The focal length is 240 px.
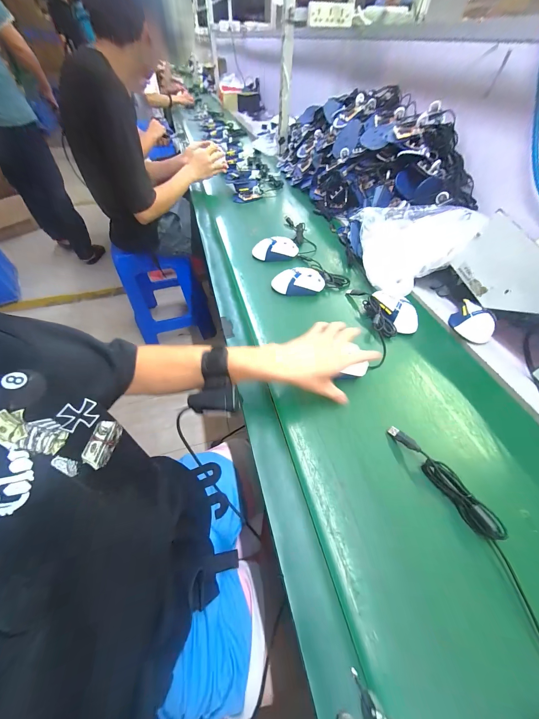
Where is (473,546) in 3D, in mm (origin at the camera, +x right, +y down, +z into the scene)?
(255, 234, 308)

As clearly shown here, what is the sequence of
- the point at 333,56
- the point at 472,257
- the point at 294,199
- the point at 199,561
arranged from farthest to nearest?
the point at 333,56, the point at 294,199, the point at 472,257, the point at 199,561

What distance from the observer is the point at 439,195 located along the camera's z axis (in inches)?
26.75

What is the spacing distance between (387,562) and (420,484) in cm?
11.2

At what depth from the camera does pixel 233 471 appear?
49.8 centimetres

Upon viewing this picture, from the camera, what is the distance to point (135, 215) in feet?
2.768

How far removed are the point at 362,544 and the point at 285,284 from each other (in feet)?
1.635

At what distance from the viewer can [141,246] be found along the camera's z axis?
1.081 m

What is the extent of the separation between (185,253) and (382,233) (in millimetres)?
873

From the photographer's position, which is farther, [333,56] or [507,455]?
[333,56]

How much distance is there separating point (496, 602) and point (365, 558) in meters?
0.148

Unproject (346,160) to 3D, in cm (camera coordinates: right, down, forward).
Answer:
(27.0, -69.7, 84.5)

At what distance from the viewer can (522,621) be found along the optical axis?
0.272 meters

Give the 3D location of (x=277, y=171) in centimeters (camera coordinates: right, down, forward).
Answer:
(4.0, -95.0, 121.7)

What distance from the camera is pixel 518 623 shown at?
270mm

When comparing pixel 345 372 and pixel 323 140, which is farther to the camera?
pixel 323 140

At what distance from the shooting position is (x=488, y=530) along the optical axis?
0.998 ft

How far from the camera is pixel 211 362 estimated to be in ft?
1.096

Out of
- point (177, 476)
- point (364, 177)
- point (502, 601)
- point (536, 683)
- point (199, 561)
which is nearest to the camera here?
point (536, 683)

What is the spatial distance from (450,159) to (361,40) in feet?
3.274

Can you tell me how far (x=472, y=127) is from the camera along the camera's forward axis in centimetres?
71.1

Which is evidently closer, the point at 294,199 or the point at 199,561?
the point at 199,561

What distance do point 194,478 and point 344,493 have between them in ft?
0.955
